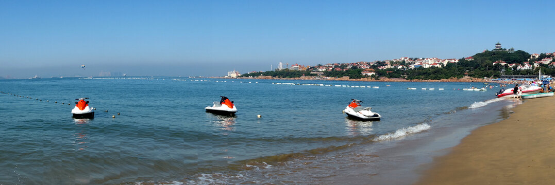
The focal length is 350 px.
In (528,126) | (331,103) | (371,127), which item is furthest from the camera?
(331,103)

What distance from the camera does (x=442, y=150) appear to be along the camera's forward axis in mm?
11602

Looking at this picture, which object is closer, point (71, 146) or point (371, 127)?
point (71, 146)

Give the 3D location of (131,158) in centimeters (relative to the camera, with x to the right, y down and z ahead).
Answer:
(-479, 217, 1145)

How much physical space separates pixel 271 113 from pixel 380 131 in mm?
10437

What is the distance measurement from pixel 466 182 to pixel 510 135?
24.4ft

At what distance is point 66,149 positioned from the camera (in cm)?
1280

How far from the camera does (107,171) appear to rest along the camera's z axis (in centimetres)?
1007

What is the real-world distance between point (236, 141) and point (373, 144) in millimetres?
5695

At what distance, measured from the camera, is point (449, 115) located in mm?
24625

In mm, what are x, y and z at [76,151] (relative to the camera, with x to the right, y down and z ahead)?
(-7089, 2099, 12336)

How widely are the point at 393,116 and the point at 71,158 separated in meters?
20.0

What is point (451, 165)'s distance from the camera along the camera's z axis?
9398mm

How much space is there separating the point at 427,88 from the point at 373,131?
6641 centimetres

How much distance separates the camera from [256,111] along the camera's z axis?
2828 centimetres

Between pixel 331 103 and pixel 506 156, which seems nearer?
pixel 506 156

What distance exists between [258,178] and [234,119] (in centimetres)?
1406

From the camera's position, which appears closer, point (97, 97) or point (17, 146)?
point (17, 146)

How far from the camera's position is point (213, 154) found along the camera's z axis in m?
12.3

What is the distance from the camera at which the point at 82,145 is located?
13555 millimetres

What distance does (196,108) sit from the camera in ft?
101

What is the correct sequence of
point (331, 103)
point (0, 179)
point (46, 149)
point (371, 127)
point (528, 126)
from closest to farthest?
point (0, 179) → point (46, 149) → point (528, 126) → point (371, 127) → point (331, 103)

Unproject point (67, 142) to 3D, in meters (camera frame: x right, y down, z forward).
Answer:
(-8.60, 2.03, 14.30)
